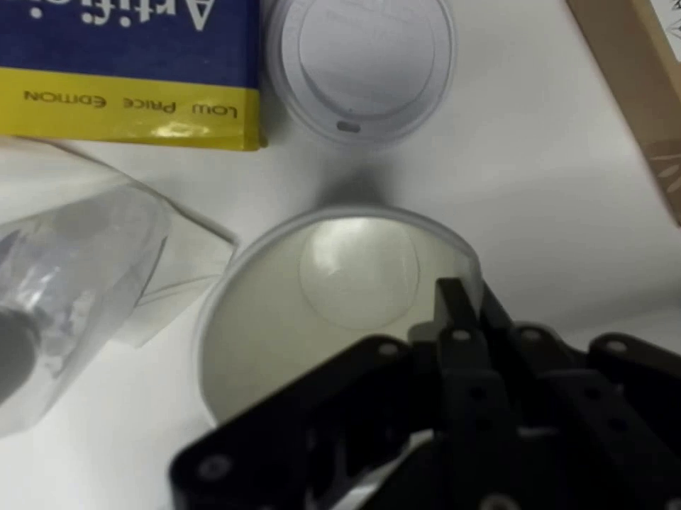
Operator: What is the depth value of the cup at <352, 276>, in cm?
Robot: 25.7 cm
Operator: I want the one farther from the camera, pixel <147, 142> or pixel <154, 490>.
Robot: pixel <147, 142>
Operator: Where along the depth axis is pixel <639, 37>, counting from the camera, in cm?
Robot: 22.1 cm
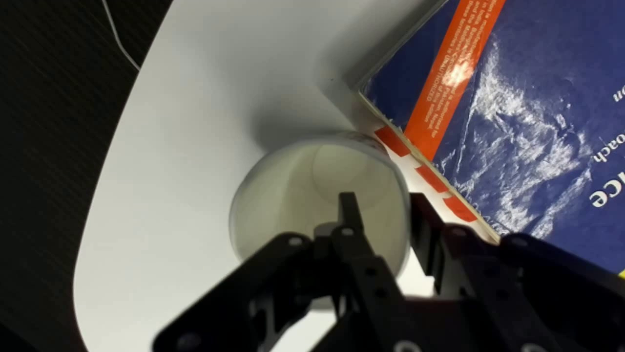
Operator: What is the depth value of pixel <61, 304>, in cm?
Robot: 121.3 cm
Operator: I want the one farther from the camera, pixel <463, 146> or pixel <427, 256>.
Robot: pixel <463, 146>
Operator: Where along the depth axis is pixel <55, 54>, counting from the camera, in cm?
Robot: 96.9 cm
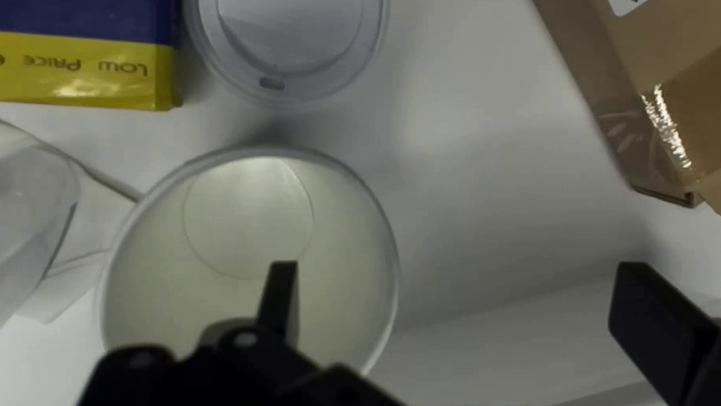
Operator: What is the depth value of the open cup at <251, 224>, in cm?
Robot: 26.5 cm
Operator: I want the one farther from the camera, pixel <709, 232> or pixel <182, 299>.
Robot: pixel <709, 232>
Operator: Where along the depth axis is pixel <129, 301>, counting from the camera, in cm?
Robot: 18.1 cm
